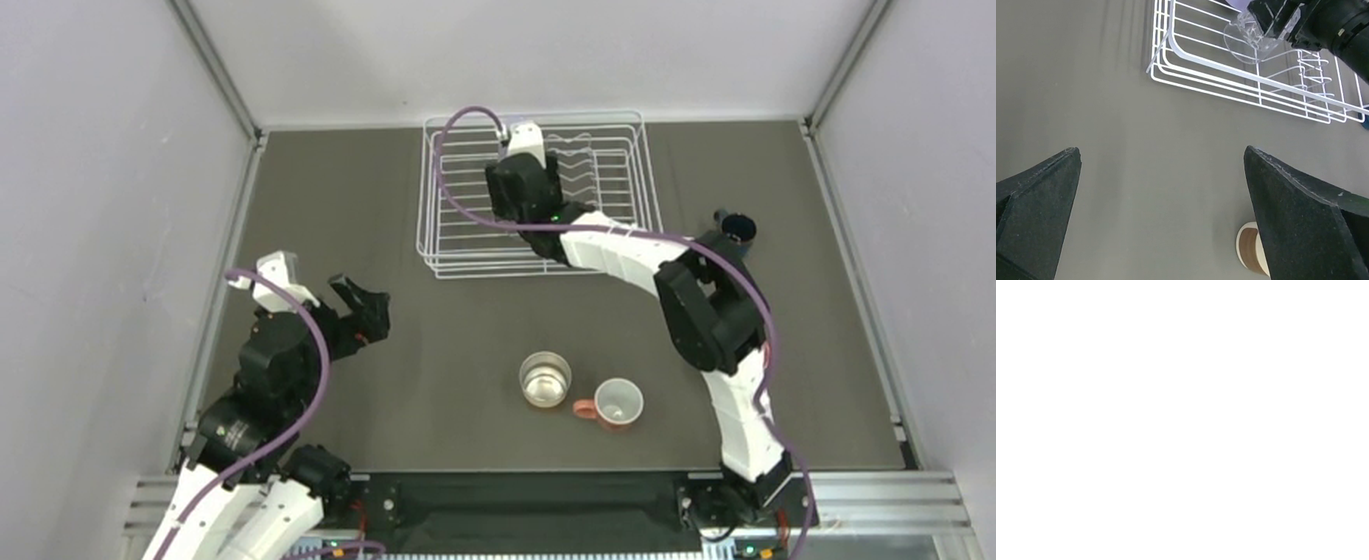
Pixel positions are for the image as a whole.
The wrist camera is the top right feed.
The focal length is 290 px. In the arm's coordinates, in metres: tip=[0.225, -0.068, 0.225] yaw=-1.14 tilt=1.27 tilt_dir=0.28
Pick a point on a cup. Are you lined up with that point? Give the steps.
Cup: at (1252, 250)
Going straight down, the gripper lands at: (1081, 193)
Offset right in the picture ≈ 0.214 m
Offset up in the picture ≈ -0.063 m
Picture right, in the arm's axes = (cos(yaw), sin(yaw)) = (cos(-1.14), sin(-1.14)) = (0.418, -0.909)
Picture up, in the arm's axes = (-sin(yaw), cos(yaw)) = (0.909, 0.418)
Move = offset right × picture right + offset up × picture up = 0.214 × (0.418, -0.909) + (-0.063) × (0.909, 0.418) = (0.032, -0.221) m
New position = tip + move = (0.225, -0.068) + (0.032, -0.221) = (0.257, -0.289) m
Distance to move = √(0.032² + (-0.221)²) = 0.223 m
Lined up (within 0.02 m)? 0.223 ≥ 0.02, so no
